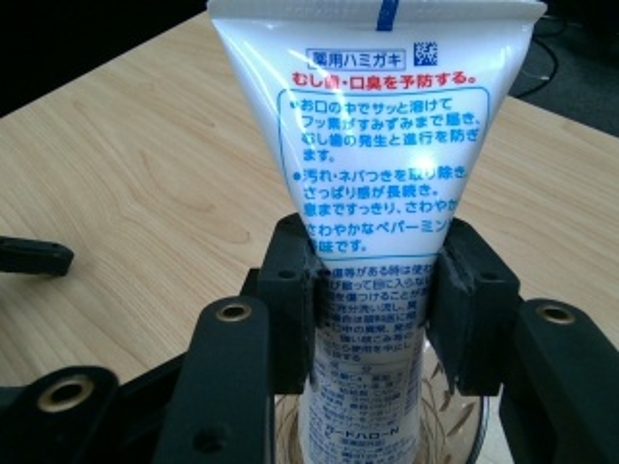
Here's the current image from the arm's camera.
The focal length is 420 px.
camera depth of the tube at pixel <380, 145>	77 mm
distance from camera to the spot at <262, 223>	288 mm
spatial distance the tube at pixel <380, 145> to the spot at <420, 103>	10 mm
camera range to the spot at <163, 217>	303 mm
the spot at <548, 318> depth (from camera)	68 mm
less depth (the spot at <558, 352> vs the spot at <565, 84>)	the spot at <558, 352>
